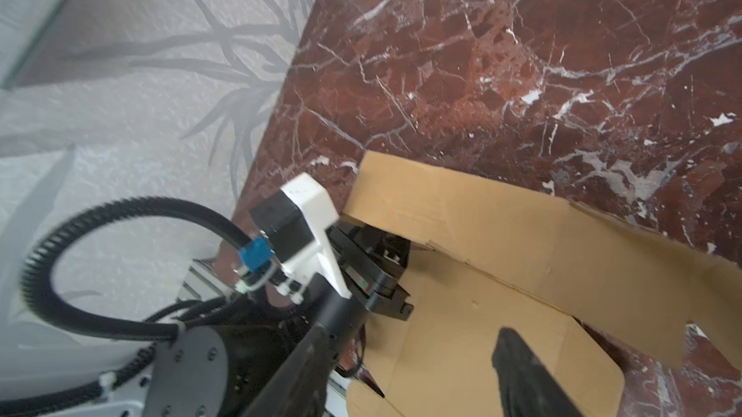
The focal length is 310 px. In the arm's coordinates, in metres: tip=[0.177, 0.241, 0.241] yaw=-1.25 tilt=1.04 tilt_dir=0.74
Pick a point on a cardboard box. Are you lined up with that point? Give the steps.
Cardboard box: pixel (532, 258)
Where the gripper would land if it went straight down: (566, 332)
Offset right in the image ≈ 0.021 m, ignoring height (the point only appears left of the landing spot because of the viewpoint)
Offset up in the image ≈ 0.031 m
Image right, in the arm's axes = (cos(yaw), sin(yaw)) = (cos(-1.25), sin(-1.25)) = (0.315, -0.949)
Image up, in the arm's axes = (-sin(yaw), cos(yaw)) = (0.949, 0.315)
Move = offset right × image right + offset up × image up = 0.021 × (0.315, -0.949) + 0.031 × (0.949, 0.315) = (0.036, -0.010) m
New position = tip + move = (0.177, 0.241) + (0.036, -0.010) = (0.213, 0.231) m
Distance to move = √(0.036² + (-0.010)²) = 0.037 m
Lined up (within 0.02 m)? 0.037 ≥ 0.02, so no
